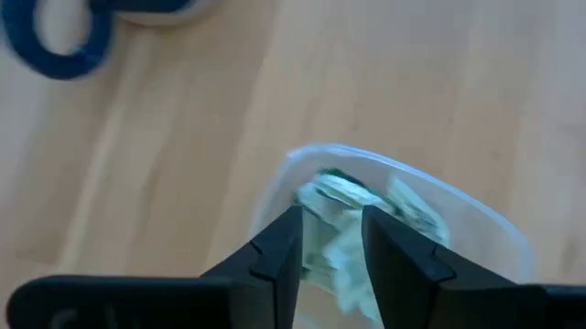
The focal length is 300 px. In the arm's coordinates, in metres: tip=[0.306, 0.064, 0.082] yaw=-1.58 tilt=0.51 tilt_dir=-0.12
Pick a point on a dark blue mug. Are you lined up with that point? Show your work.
Dark blue mug: pixel (71, 65)
Where the gripper would land: (305, 217)
Gap right in the image ≈ -0.139 m
Gap up in the image ≈ 0.089 m
Image right, in the arm's axes = (cos(yaw), sin(yaw)) = (cos(-1.58), sin(-1.58)) = (-0.009, -1.000)
Image up, in the arm's axes = (-sin(yaw), cos(yaw)) = (1.000, -0.009)
Move = gap right * image right + gap up * image up = -0.139 * (-0.009, -1.000) + 0.089 * (1.000, -0.009) = (0.090, 0.138) m
Goal = tip + move = (0.306, 0.064) + (0.090, 0.138) = (0.396, 0.202) m
Distance to move = sqrt(0.090^2 + 0.138^2) = 0.165 m
Lined up (within 0.02 m)? 0.165 >= 0.02, so no
